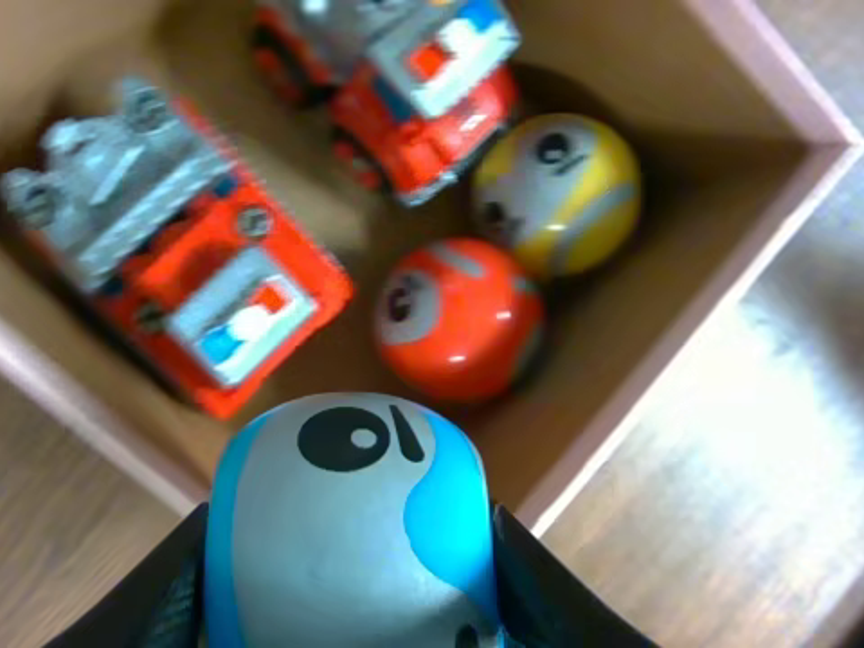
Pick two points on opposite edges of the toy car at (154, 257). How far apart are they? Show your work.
Physical span ≈ 6.3 cm
Edges: (98, 312), (247, 169)
Span in pixels = √((247 - 98)² + (312 - 169)²) = 207 px
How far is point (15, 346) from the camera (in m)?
0.133
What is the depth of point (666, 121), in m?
0.198
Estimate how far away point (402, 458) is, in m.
0.082
